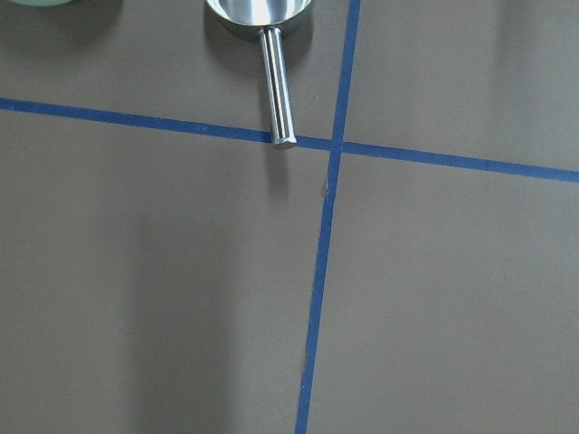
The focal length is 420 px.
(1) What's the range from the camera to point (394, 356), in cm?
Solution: 37.1 cm.
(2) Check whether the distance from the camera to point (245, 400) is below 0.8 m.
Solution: Yes.
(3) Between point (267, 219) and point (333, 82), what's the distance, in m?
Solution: 0.136 m.
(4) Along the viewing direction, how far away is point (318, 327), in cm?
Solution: 37.0 cm.
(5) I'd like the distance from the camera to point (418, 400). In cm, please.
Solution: 37.1 cm.
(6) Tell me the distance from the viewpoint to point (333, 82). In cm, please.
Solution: 37.4 cm.
